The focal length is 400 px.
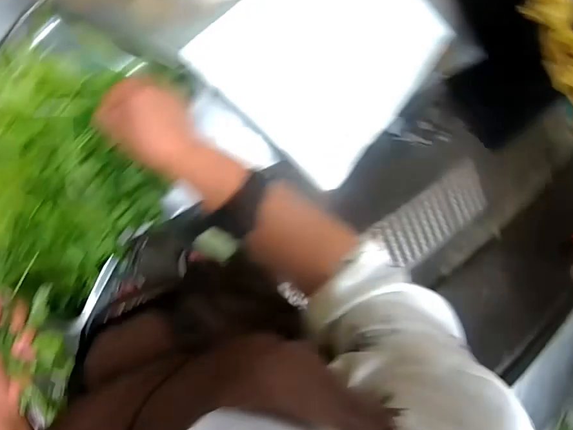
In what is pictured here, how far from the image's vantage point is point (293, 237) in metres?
0.348

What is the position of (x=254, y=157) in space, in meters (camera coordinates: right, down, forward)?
(-0.042, -0.077, 0.527)

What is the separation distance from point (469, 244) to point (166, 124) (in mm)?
1725

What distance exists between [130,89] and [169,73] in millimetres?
151

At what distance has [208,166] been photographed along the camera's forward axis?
36.5 cm

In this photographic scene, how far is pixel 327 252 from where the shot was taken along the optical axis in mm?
354

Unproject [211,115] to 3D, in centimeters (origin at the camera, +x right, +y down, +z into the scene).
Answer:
(-9.9, -13.4, 51.7)

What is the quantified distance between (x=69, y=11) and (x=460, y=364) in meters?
0.611

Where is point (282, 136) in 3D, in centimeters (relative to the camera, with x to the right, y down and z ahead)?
(-0.4, -10.4, 52.4)

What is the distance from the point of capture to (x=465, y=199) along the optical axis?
1.768 metres

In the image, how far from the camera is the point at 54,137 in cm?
39.6

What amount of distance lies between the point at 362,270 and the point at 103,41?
1.479 ft

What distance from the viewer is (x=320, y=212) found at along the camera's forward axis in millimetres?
373

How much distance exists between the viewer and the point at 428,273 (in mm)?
1646

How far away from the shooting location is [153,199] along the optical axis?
445 millimetres

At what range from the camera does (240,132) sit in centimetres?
52.1

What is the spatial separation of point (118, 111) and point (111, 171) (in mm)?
84
